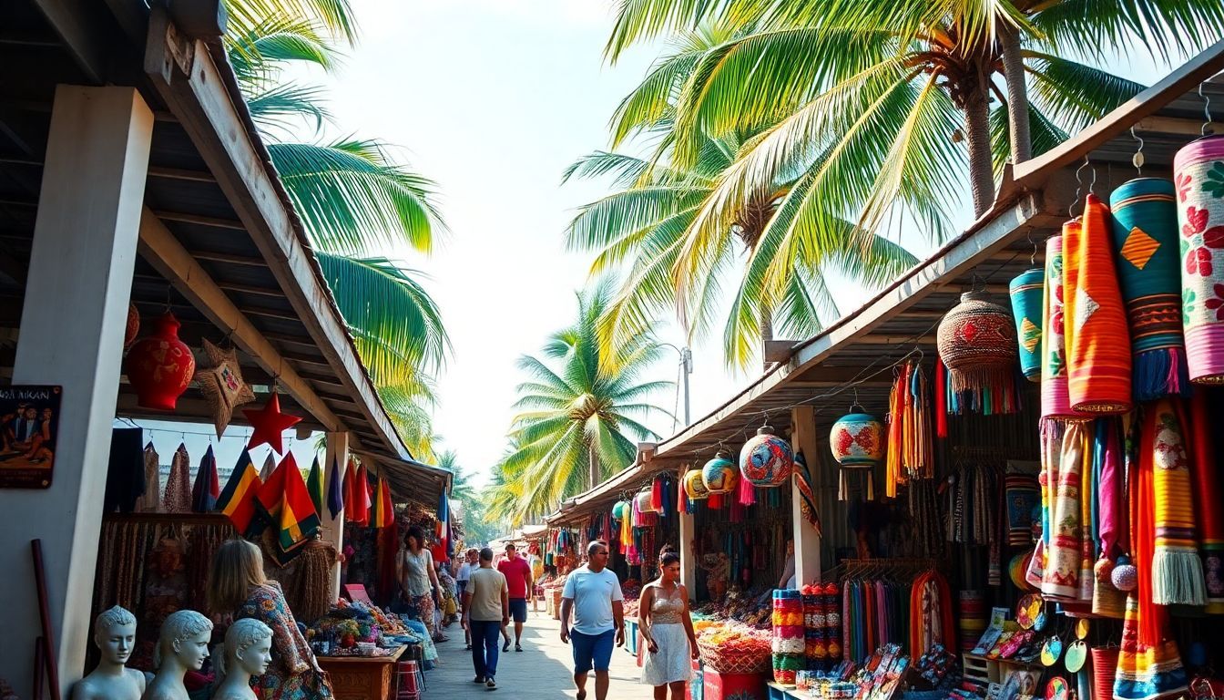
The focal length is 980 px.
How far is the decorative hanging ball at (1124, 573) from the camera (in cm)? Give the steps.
Edge pixels: (1125, 554), (1125, 592)
Physical span ≈ 14.8 cm
Span in pixels = 592 - 554 = 38 px
Depth = focal length · physical span / span in pixels = 980 · 14.8 / 38 = 381.7 cm
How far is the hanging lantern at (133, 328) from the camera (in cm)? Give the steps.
Edge pixels: (132, 303), (126, 348)
Physical span ≈ 27.2 cm
Span in pixels = √((132 - 126)² + (348 - 303)²) = 45 px
Depth = focal length · physical span / span in pixels = 980 · 27.2 / 45 = 592.4 cm
